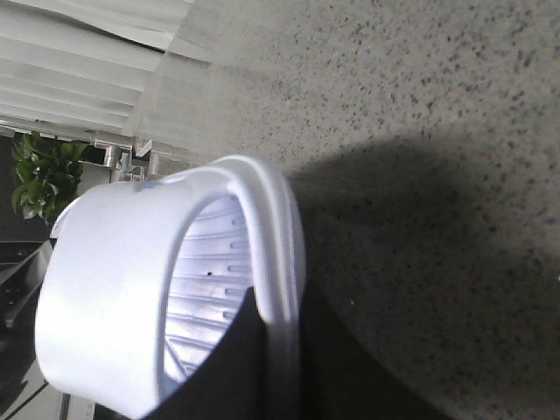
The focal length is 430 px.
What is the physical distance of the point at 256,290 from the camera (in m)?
0.099

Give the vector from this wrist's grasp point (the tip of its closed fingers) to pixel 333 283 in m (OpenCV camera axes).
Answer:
(0.025, 0.009, 0.098)

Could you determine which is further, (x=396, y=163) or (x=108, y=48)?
(x=108, y=48)

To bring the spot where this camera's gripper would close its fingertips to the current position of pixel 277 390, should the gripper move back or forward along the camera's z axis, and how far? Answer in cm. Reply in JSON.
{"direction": "back", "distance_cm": 3.0}

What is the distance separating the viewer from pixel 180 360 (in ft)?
0.546

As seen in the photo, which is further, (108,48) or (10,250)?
(108,48)

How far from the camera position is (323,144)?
0.814 ft

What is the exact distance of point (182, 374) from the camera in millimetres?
161

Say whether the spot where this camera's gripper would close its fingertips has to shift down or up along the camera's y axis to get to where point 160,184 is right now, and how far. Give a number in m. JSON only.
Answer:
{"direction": "up", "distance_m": 0.038}

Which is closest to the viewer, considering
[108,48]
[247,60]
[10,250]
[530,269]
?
[530,269]

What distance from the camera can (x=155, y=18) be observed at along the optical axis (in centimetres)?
74.4

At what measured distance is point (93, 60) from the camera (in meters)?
0.972

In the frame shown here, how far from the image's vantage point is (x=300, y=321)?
3.63 inches

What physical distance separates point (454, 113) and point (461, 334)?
81 millimetres

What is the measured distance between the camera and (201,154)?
49.1 centimetres

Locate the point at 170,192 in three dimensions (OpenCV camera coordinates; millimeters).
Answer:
(-37, -3, 139)

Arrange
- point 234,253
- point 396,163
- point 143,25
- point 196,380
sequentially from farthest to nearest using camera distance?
point 143,25, point 396,163, point 234,253, point 196,380

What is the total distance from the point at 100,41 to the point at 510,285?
939 mm

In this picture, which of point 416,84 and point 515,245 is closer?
point 515,245

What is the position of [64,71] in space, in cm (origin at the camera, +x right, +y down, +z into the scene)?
(-52.5, -31.1, 103.5)

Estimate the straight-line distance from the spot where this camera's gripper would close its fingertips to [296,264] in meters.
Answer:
0.022

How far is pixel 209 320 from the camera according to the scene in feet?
0.547

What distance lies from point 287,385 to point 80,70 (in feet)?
3.638

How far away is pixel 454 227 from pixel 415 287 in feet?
0.093

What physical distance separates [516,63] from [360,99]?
0.283 feet

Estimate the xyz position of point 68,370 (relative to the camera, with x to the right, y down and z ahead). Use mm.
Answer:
(-70, 56, 142)
